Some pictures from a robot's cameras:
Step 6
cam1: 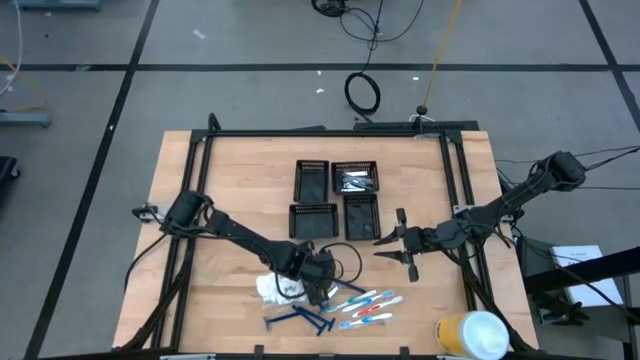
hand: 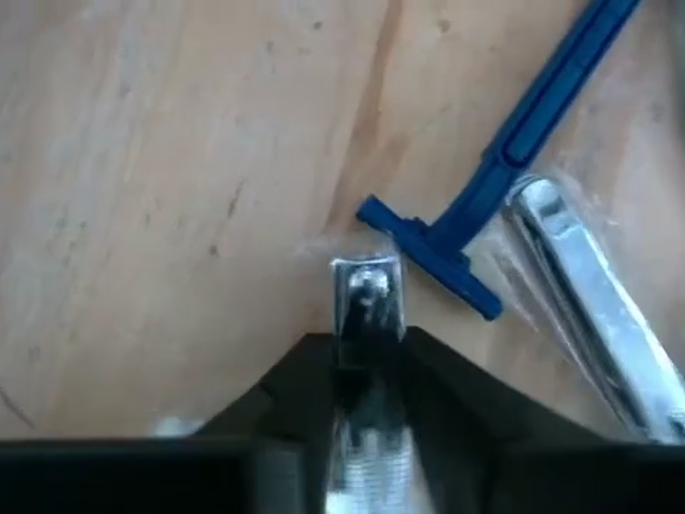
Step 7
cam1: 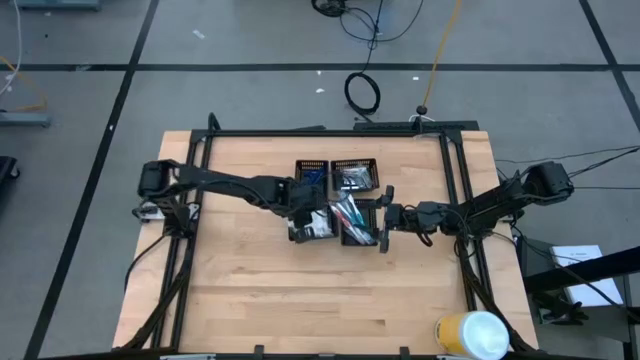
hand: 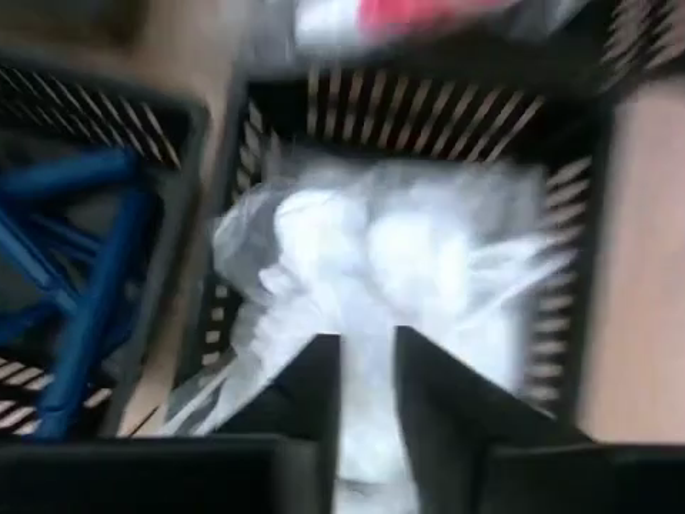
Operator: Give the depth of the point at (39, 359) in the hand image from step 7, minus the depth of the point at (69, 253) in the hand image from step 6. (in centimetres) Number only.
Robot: 6.6
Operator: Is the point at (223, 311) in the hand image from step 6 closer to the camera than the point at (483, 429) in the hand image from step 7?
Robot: no
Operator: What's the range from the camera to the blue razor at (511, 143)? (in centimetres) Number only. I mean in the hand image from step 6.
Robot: 10.5
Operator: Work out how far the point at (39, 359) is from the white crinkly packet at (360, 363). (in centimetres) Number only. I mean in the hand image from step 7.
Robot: 12.6
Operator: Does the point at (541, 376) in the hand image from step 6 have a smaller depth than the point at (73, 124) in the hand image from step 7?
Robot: yes
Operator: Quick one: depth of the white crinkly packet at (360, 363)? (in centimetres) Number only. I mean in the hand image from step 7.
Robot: 11.2
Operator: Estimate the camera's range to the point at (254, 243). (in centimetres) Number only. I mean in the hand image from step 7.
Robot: 10.9
